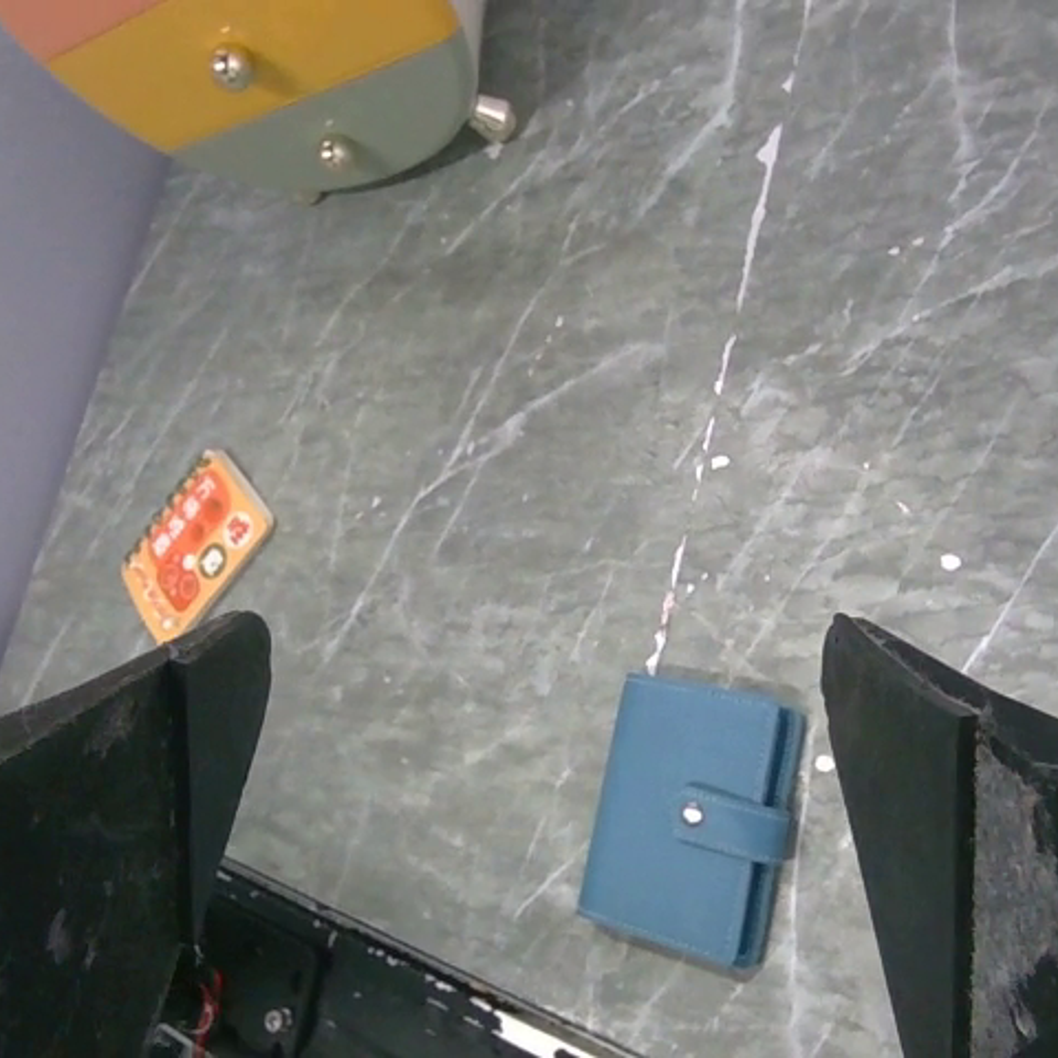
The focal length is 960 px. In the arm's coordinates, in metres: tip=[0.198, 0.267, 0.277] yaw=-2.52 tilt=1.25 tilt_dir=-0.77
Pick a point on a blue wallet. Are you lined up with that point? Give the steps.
Blue wallet: at (695, 821)
Going straight down, the gripper lands at: (907, 771)
Error right in the image ~ -0.081 m
Error up in the image ~ -0.017 m
Image right, in the arm's axes = (cos(yaw), sin(yaw)) = (cos(-2.52), sin(-2.52)) = (-0.813, -0.582)
Image up, in the arm's axes = (-sin(yaw), cos(yaw)) = (0.582, -0.813)
Move = error right * image right + error up * image up = -0.081 * (-0.813, -0.582) + (-0.017) * (0.582, -0.813) = (0.056, 0.061) m
Goal = tip + move = (0.198, 0.267) + (0.056, 0.061) = (0.254, 0.328) m
Distance to move = sqrt(0.056**2 + 0.061**2) = 0.083 m
Lined up (within 0.02 m)? 0.083 >= 0.02, so no
